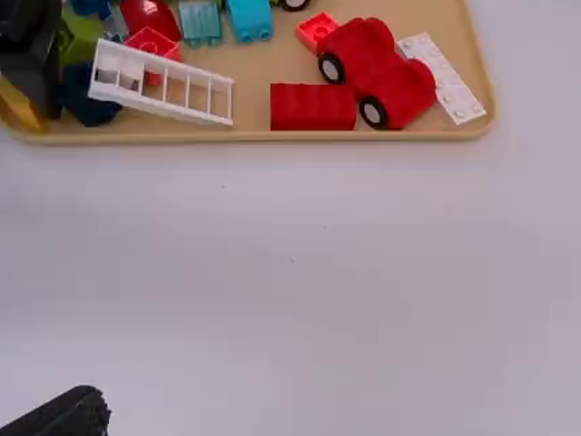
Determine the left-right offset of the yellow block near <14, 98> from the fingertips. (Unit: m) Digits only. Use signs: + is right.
-0.231
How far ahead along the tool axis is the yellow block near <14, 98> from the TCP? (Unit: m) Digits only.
0.276
